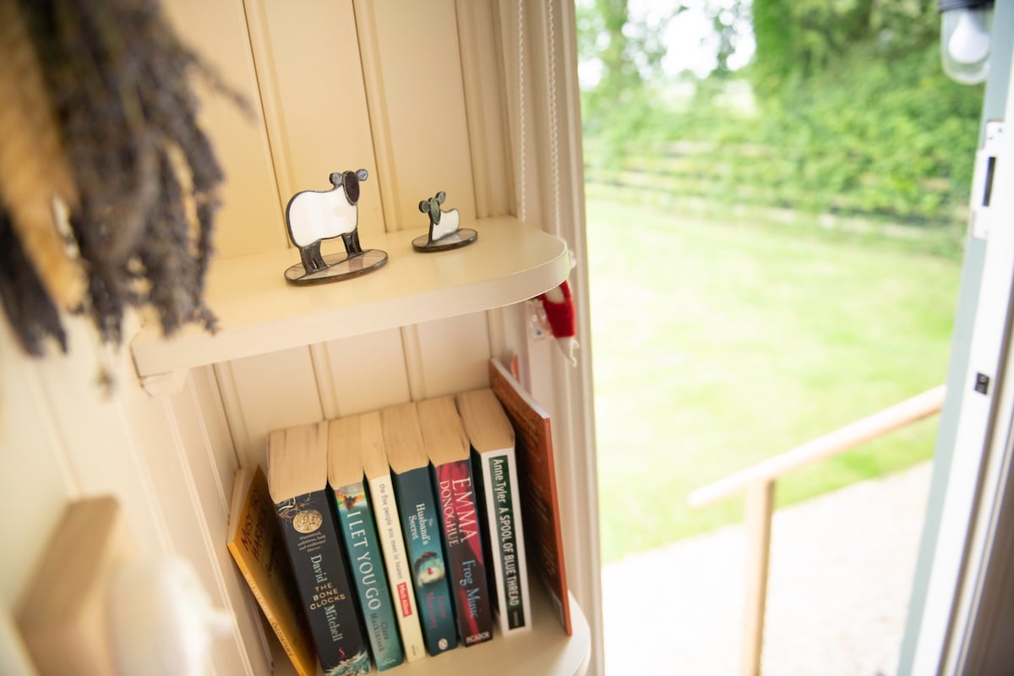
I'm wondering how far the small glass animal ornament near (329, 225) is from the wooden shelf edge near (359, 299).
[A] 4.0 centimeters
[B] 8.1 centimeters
[B] 8.1 centimeters
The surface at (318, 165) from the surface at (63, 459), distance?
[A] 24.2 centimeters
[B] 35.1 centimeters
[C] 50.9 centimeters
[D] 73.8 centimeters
[B] 35.1 centimeters
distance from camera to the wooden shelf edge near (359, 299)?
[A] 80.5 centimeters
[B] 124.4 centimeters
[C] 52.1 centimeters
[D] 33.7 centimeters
[C] 52.1 centimeters
